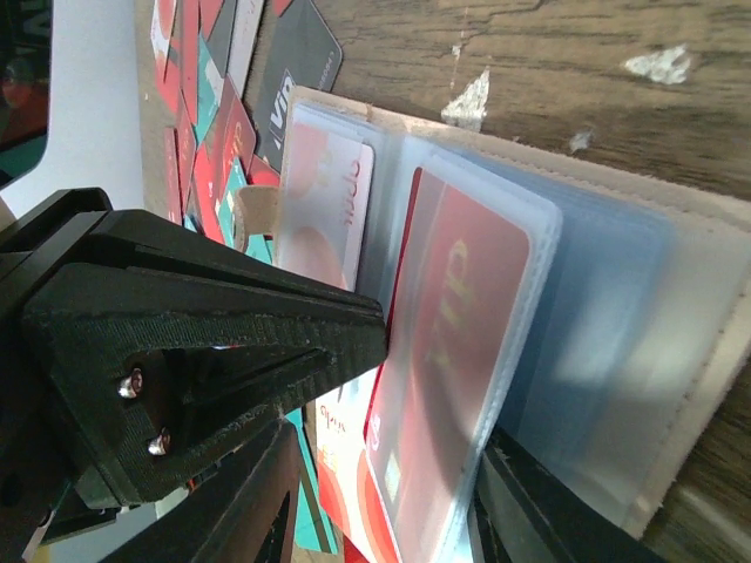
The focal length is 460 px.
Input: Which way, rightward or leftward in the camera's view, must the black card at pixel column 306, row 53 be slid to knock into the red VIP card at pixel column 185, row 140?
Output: Leftward.
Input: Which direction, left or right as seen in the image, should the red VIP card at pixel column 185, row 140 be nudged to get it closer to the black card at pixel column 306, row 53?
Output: Right.
